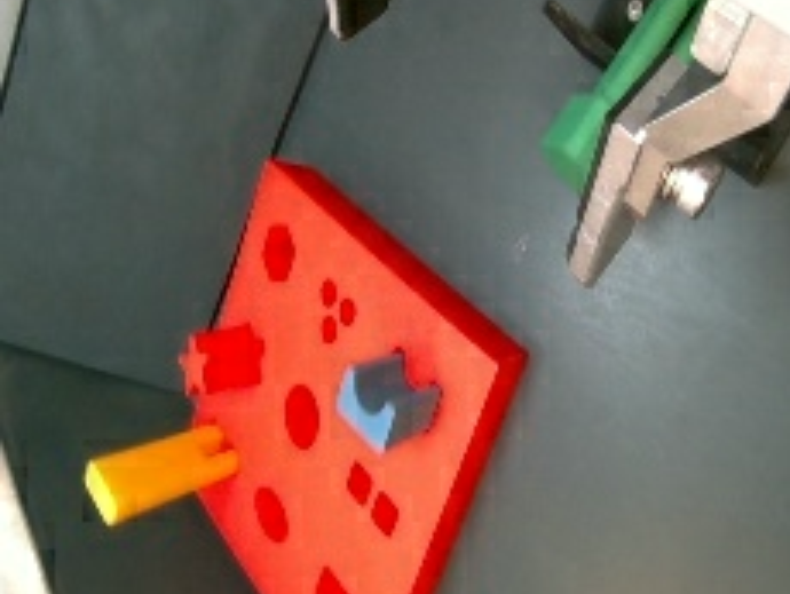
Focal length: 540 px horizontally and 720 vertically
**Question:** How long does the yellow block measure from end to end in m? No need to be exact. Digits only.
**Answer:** 0.10

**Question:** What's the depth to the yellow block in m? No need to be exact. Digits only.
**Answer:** 0.38

